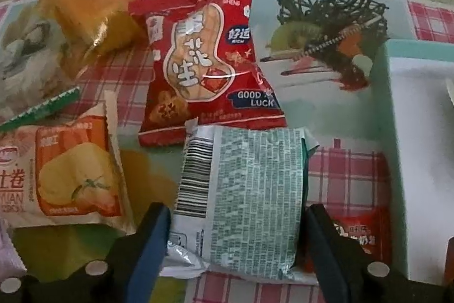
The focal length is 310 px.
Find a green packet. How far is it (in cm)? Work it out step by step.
Location: (243, 187)
Edges: (227, 270), (254, 130)
Apparent size = √((254 − 227)² + (270 − 130)²) = 143 px
Physical size ≈ 5.7 cm
Depth = focal length × physical size ÷ apparent size = 310 × 5.7 ÷ 143 = 12.4 cm
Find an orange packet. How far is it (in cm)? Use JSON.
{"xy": [47, 174], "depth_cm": 12.1}
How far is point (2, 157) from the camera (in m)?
0.128
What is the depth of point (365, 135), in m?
0.149
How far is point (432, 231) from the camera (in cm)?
12.2
